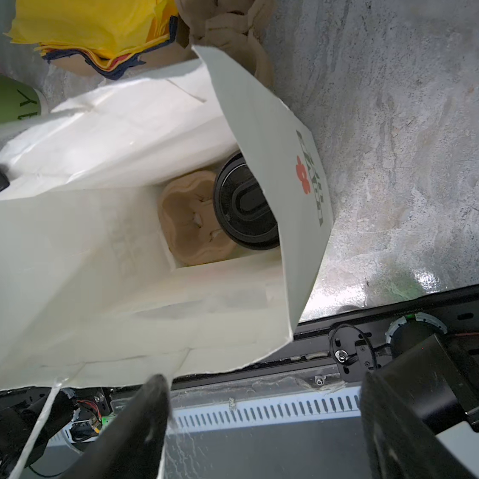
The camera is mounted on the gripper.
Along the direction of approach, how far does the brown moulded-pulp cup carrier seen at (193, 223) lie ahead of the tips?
That'd be 27.9 centimeters.

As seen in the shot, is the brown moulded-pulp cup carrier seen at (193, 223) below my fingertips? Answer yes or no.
No.

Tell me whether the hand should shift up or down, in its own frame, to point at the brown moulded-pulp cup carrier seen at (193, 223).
Shift down.

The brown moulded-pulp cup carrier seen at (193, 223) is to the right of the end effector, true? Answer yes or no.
no

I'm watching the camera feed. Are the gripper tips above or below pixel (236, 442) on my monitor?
In the picture, the gripper tips are above pixel (236, 442).

